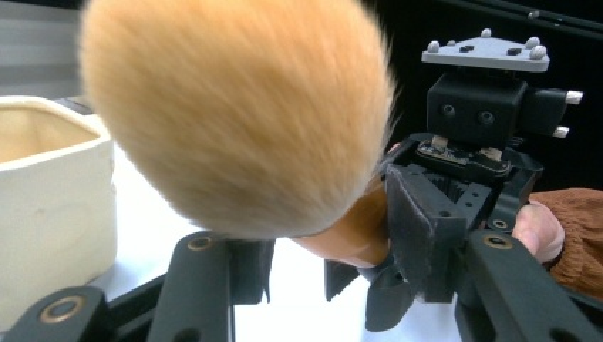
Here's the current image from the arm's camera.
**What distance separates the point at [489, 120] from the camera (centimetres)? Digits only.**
16.0

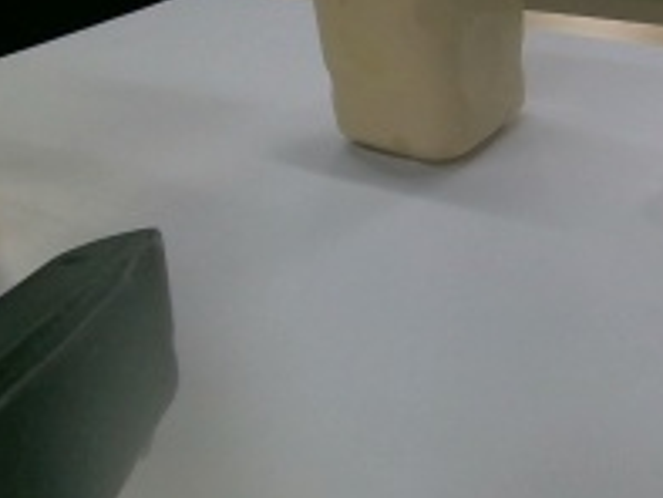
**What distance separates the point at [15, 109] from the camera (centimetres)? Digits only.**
50.7

